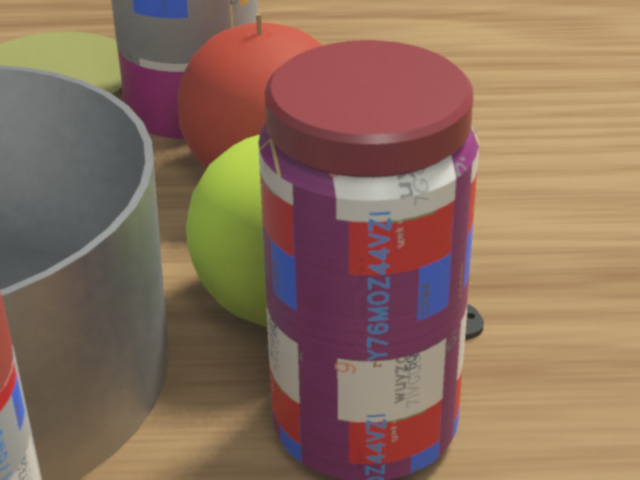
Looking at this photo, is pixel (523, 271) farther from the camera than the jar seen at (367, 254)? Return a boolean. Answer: true
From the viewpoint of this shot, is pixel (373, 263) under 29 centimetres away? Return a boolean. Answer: false
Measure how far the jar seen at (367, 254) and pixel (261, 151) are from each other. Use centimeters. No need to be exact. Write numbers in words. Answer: five centimetres
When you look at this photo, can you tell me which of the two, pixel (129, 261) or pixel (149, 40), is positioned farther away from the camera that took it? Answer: pixel (149, 40)
